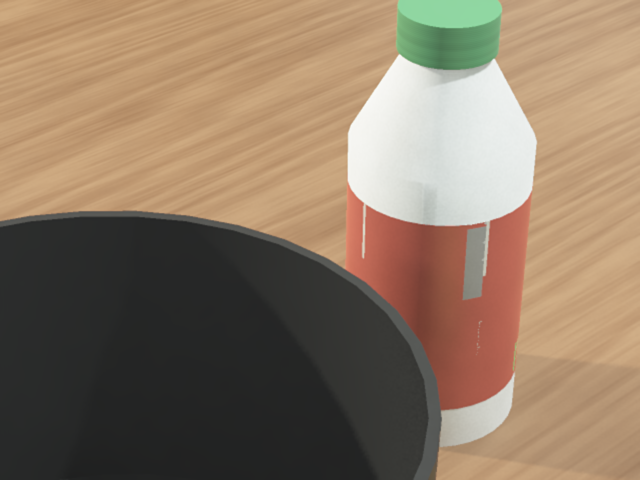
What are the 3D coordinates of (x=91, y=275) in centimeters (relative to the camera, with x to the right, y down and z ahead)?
(-6.5, 1.0, 43.5)

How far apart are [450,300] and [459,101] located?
0.062 m

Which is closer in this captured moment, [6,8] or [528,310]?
[528,310]

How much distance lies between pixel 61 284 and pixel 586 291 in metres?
0.219

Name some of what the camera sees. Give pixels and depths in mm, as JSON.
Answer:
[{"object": "bottle", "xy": [447, 204], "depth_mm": 446}]

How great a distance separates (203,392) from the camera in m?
0.452

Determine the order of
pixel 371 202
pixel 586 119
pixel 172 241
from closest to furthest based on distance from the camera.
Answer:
pixel 172 241 < pixel 371 202 < pixel 586 119

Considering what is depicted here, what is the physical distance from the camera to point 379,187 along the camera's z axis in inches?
17.79

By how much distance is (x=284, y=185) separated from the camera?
2.082 ft

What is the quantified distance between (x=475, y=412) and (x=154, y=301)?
11.6 cm

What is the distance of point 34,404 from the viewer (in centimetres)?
45.3

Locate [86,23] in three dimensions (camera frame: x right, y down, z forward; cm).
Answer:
(-11.6, -10.8, 76.8)

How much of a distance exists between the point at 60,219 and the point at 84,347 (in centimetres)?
4.3

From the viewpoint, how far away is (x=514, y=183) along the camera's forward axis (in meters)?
0.452

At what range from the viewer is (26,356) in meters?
0.444

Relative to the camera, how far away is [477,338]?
0.475 m

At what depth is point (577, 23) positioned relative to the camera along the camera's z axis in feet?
2.536
